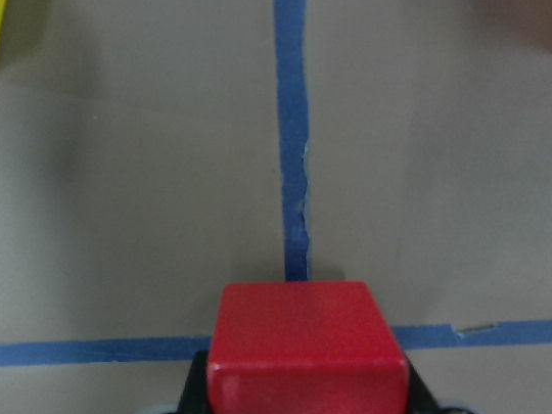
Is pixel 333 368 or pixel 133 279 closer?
pixel 333 368

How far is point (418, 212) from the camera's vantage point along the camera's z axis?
16.2cm

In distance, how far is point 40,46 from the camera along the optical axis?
0.481 ft

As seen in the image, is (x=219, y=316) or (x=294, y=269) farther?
(x=294, y=269)

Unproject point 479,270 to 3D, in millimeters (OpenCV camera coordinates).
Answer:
(71, 22, 168)

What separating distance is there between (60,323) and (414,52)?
0.155 metres

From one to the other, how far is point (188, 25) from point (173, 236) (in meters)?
0.070

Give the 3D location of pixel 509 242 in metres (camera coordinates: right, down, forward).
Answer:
(0.080, 0.012, 0.165)

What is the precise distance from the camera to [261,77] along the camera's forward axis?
150mm

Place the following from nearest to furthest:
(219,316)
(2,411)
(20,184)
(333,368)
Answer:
(333,368) → (219,316) → (20,184) → (2,411)

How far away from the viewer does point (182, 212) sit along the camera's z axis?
162mm

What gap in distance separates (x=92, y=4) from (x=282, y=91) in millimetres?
64

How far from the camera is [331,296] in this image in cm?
15.0

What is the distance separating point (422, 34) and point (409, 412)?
10.8 centimetres

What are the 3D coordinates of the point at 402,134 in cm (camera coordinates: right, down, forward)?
(4.1, -2.4, 15.5)

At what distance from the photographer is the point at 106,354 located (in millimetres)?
177

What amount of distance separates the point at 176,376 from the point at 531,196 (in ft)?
0.465

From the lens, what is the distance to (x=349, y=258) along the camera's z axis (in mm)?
167

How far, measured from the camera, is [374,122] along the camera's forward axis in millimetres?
154

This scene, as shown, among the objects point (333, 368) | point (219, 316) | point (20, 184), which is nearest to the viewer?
point (333, 368)

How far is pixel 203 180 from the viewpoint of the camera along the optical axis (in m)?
0.159

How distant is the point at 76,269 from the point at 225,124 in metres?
0.075
